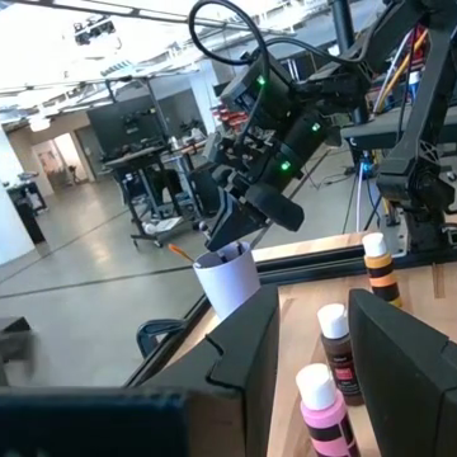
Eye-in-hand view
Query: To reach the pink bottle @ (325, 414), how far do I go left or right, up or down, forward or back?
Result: Your fingertips get to the pink bottle @ (325, 414) if you move the hand 0.025 m right, 0.173 m down and 0.140 m forward.
